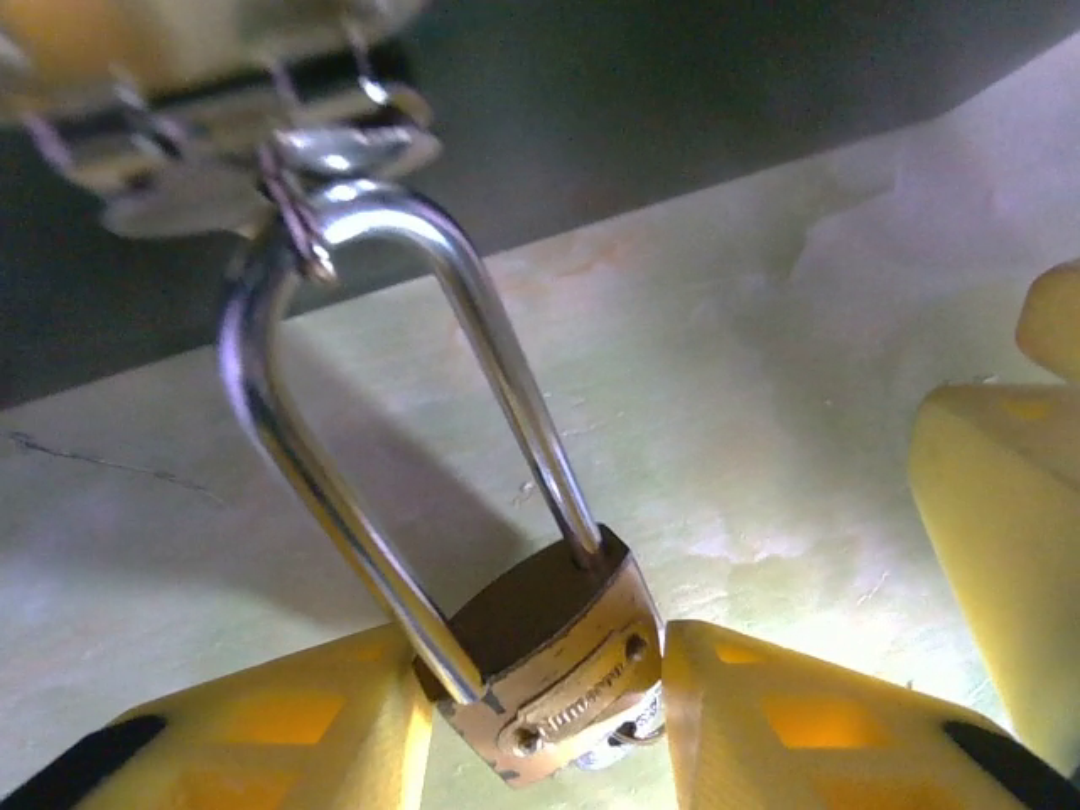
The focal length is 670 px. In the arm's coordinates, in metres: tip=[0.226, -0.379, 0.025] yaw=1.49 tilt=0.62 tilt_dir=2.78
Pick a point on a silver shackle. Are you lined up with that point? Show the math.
Silver shackle: pixel (346, 211)
Going straight down, the gripper lands at: (547, 611)
Offset right in the picture ≈ -0.024 m
Offset up in the picture ≈ 0.042 m
Picture right, in the arm's axes = (cos(yaw), sin(yaw)) = (cos(1.49), sin(1.49)) = (0.081, 0.997)
Picture up, in the arm's axes = (-sin(yaw), cos(yaw)) = (-0.997, 0.081)
Move = offset right × picture right + offset up × picture up = -0.024 × (0.081, 0.997) + 0.042 × (-0.997, 0.081) = (-0.044, -0.021) m
Target = tip + move = (0.226, -0.379) + (-0.044, -0.021) = (0.182, -0.400) m
Length of the move = √((-0.044)² + (-0.021)²) = 0.049 m
Lined up (within 0.02 m)? 0.049 ≥ 0.02, so no
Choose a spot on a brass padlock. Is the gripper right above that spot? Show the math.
Brass padlock: pixel (545, 662)
Going straight down, the gripper lands at: (547, 611)
Offset right in the picture ≈ -0.003 m
Offset up in the picture ≈ -0.003 m
Picture right, in the arm's axes = (cos(yaw), sin(yaw)) = (cos(1.49), sin(1.49)) = (0.081, 0.997)
Picture up, in the arm's axes = (-sin(yaw), cos(yaw)) = (-0.997, 0.081)
Move = offset right × picture right + offset up × picture up = -0.003 × (0.081, 0.997) + (-0.003) × (-0.997, 0.081) = (0.003, -0.003) m
Target = tip + move = (0.226, -0.379) + (0.003, -0.003) = (0.229, -0.382) m
Length of the move = √(0.003² + (-0.003)²) = 0.004 m
Lined up (within 0.02 m)? 0.004 < 0.02, so yes
